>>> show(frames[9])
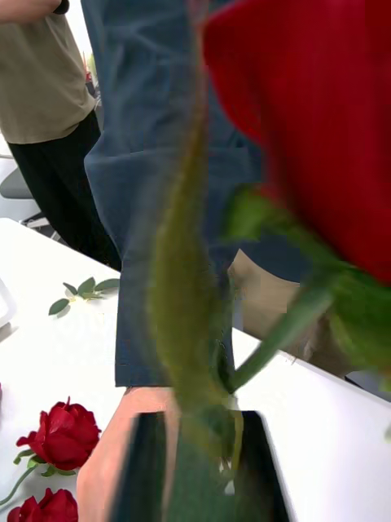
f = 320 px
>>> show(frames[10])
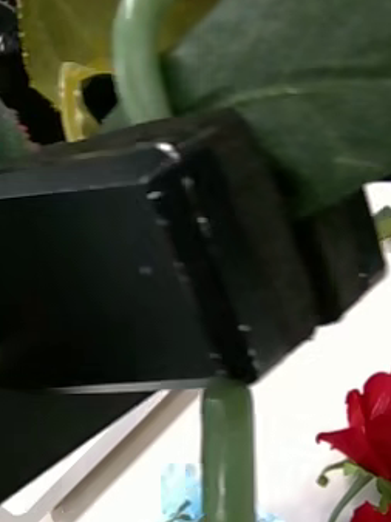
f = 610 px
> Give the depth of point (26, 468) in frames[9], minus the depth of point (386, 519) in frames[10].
0.106 metres
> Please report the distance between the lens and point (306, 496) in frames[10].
0.412 metres
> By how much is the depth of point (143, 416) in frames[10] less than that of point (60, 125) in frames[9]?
0.551 metres
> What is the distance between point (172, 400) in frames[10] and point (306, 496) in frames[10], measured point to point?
0.228 metres
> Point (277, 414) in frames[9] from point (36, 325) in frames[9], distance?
0.433 metres
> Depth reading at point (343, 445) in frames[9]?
0.371 metres
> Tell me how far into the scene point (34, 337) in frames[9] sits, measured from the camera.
0.556 metres
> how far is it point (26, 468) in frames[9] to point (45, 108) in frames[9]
1.096 metres
